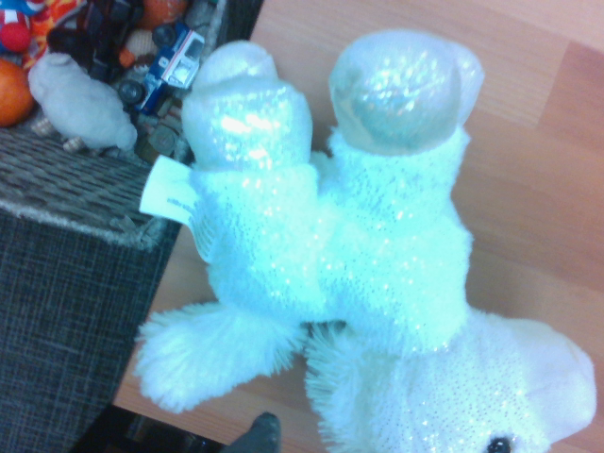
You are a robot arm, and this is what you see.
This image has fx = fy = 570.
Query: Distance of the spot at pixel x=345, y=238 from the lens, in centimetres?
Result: 21.4
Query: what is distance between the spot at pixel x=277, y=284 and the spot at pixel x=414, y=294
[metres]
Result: 0.051
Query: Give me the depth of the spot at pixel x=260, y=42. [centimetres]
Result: 28.2
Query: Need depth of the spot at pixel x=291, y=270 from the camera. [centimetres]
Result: 21.6
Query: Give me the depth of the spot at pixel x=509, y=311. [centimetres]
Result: 28.8
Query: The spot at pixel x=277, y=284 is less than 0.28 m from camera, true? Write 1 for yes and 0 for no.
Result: 1
